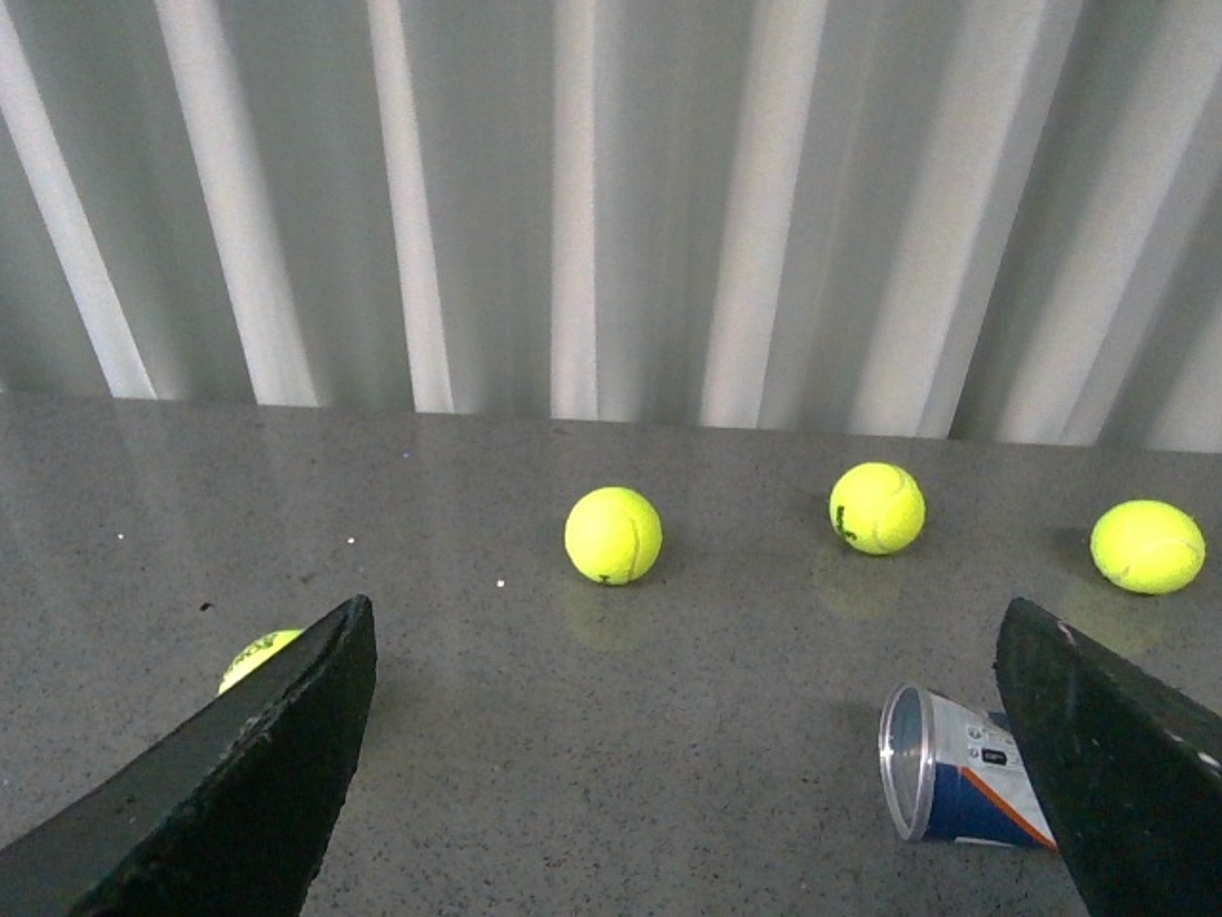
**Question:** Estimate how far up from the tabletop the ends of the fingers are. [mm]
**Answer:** The tips are 279 mm up.

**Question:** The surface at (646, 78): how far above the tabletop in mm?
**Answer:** It's 304 mm up.

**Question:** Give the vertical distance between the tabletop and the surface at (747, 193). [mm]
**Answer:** It's 223 mm up.

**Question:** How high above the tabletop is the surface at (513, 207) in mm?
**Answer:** It's 198 mm up.

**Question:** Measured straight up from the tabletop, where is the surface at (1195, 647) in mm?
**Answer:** It's 0 mm up.

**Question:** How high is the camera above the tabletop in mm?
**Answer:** It's 349 mm up.

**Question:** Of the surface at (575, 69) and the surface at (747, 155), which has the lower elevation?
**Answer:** It's the surface at (747, 155).

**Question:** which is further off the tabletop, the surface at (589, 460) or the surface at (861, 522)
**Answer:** It's the surface at (861, 522).

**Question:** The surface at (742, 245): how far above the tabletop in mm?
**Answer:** Its height is 179 mm.

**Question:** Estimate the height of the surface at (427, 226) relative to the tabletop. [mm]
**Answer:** It's 184 mm up.

